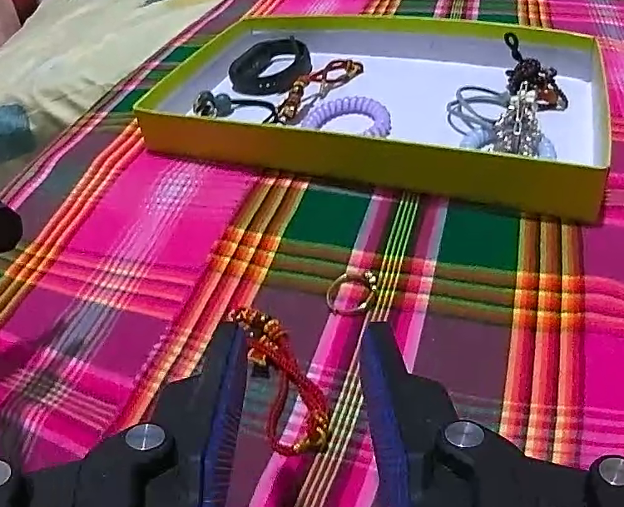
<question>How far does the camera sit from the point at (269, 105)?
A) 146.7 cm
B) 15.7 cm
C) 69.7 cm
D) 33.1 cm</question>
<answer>D</answer>
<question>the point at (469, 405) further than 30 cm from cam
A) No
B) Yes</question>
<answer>A</answer>
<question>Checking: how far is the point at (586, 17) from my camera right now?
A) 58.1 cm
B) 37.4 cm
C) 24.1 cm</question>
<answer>B</answer>
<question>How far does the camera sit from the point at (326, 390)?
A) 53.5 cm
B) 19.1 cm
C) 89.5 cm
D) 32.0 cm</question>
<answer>B</answer>
